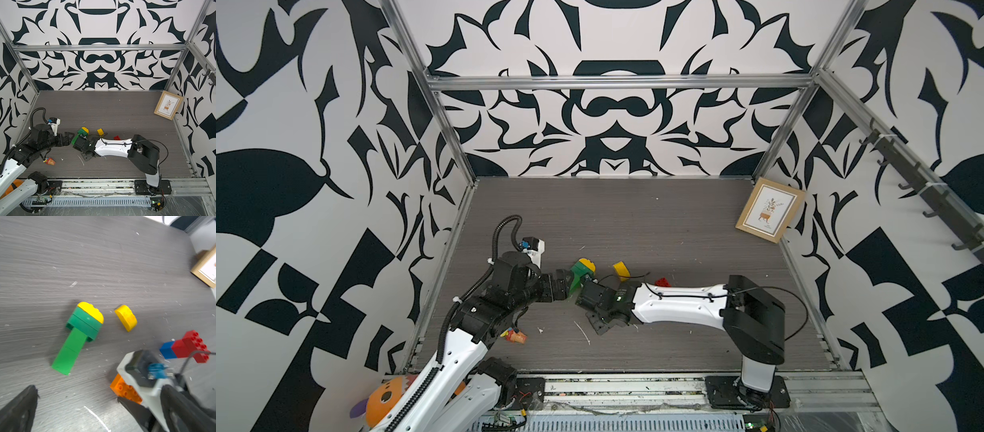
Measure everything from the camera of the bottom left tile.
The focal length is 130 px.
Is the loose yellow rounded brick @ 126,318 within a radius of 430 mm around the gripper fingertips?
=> Yes
